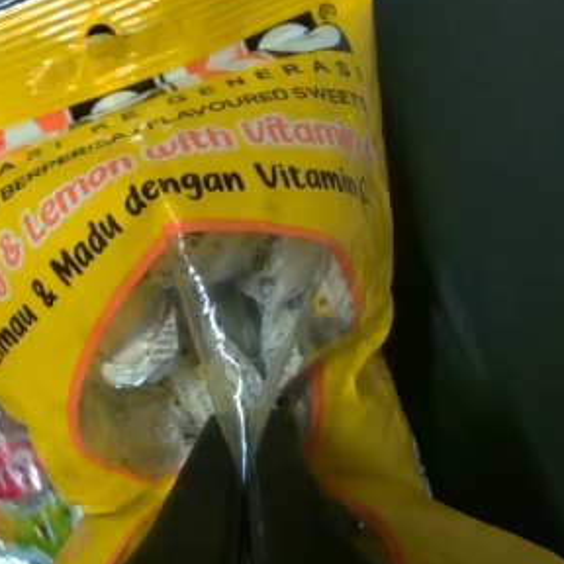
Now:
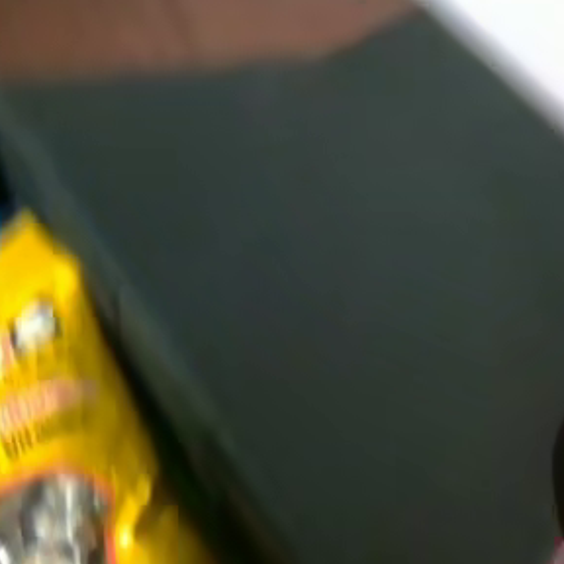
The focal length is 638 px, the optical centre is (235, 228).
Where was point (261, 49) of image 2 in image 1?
out of view
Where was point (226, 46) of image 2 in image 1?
out of view
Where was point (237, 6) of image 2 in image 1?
out of view
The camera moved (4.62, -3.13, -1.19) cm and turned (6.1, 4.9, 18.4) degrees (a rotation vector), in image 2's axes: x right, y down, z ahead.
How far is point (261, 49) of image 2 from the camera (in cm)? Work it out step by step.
In image 1: out of view, so can't triangulate
Depth: about 32.0 cm
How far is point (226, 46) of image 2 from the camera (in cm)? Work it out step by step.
In image 1: out of view, so can't triangulate
Depth: about 31.8 cm
